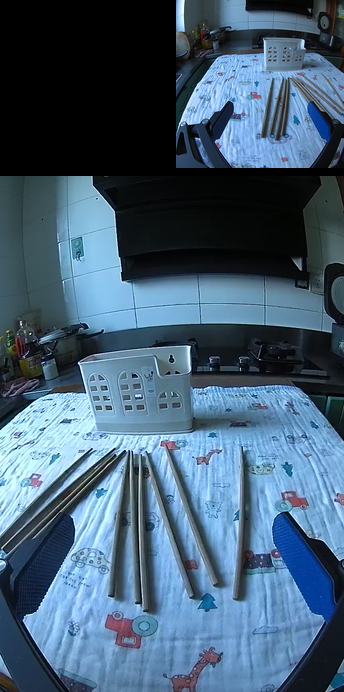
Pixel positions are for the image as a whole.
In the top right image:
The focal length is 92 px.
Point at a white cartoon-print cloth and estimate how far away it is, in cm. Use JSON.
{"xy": [240, 84], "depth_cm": 33.5}
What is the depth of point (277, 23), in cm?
107.4
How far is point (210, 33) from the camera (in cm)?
77.2
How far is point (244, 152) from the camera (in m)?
0.143
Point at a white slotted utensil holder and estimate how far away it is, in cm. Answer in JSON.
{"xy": [284, 54], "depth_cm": 38.4}
